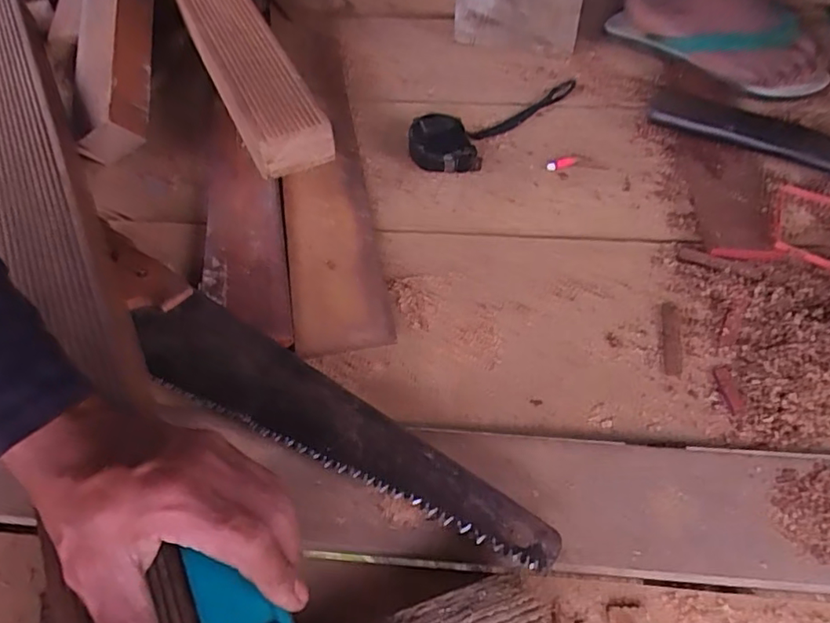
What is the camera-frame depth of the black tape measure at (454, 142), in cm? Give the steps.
Edges: (407, 132), (571, 91)
Real size across the view: about 17.9 cm
Apparent size = sqrt((571 - 407)^2 + (132 - 91)^2) = 169 px
Focal length: about 580 px
Depth = focal length * real size / apparent size = 580 * 17.9 / 169 = 61.4 cm
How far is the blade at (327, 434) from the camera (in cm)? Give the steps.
Edges: (141, 308), (535, 569)
Real size across the view: about 33.8 cm
Apparent size = sqrt((535 - 141)^2 + (569 - 308)^2) = 473 px
Depth = focal length * real size / apparent size = 580 * 33.8 / 473 = 41.4 cm
